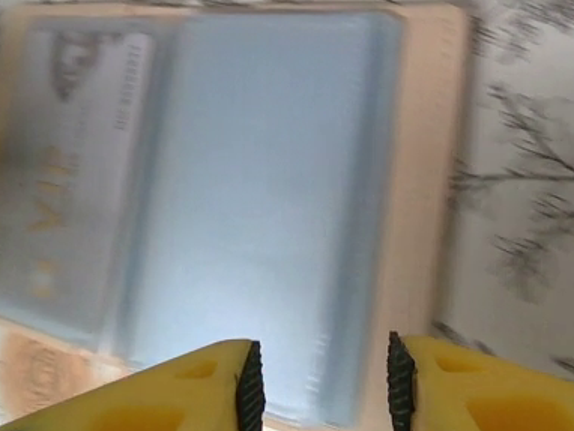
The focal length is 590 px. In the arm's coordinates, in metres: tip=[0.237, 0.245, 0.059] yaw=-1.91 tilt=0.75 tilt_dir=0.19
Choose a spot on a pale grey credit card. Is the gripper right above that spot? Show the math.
Pale grey credit card: pixel (48, 275)
Going straight down, the gripper lands at: (410, 329)
Error right in the image ≈ -0.106 m
Error up in the image ≈ 0.012 m
Image right, in the arm's axes = (cos(yaw), sin(yaw)) = (cos(-1.91), sin(-1.91)) = (-0.333, -0.943)
Image up, in the arm's axes = (-sin(yaw), cos(yaw)) = (0.943, -0.333)
Move = error right × image right + error up × image up = -0.106 × (-0.333, -0.943) + 0.012 × (0.943, -0.333) = (0.047, 0.096) m
New position = tip + move = (0.237, 0.245) + (0.047, 0.096) = (0.284, 0.341) m
Length of the move = √(0.047² + 0.096²) = 0.107 m
Lined up (within 0.02 m)? 0.107 ≥ 0.02, so no
